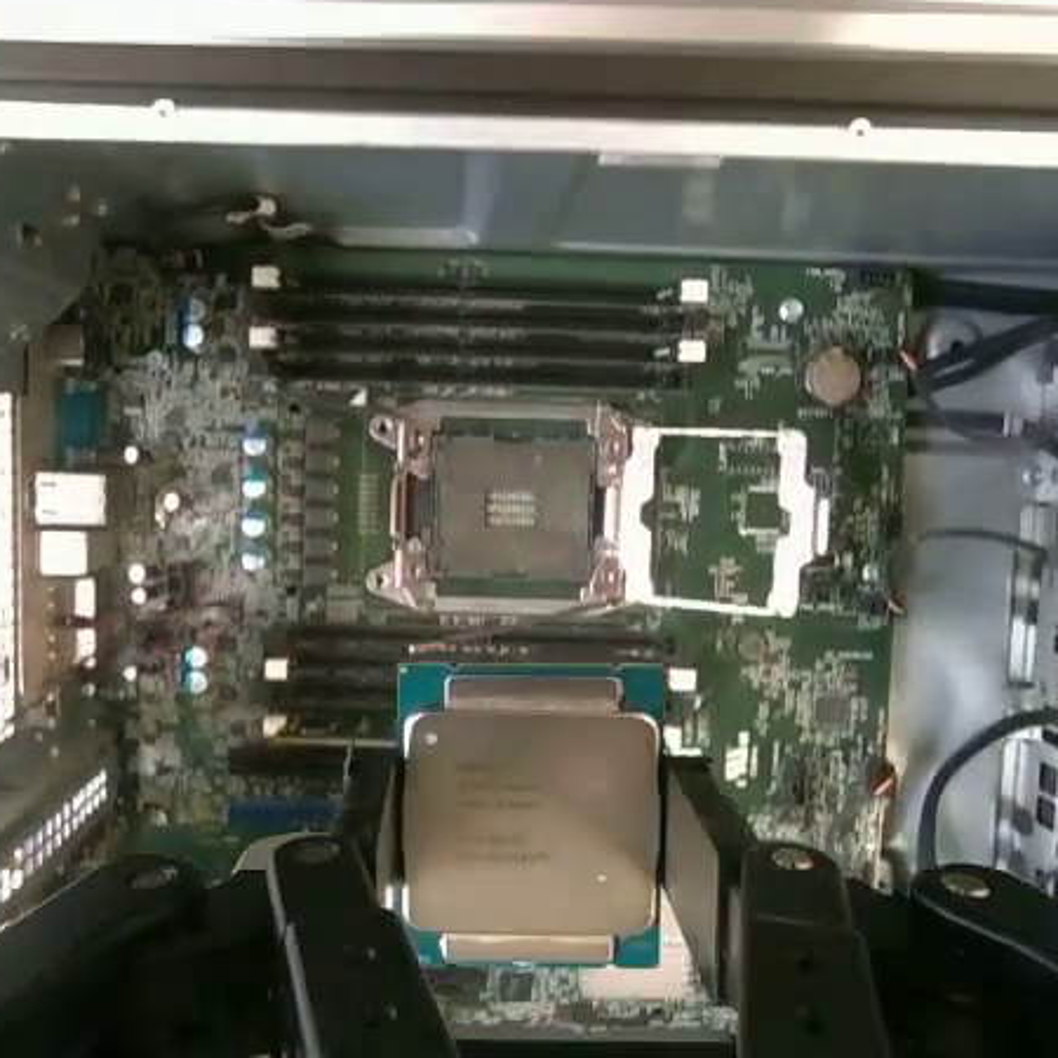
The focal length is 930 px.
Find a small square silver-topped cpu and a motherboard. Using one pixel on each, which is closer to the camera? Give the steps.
Small square silver-topped cpu: at (532, 809), depth ≈ 15.6 cm
Motherboard: at (396, 457), depth ≈ 33.3 cm
Depths: 15.6 < 33.3
Closer to the camera: small square silver-topped cpu
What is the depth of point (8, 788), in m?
0.282
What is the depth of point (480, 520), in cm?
33.7
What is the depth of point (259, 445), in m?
0.329
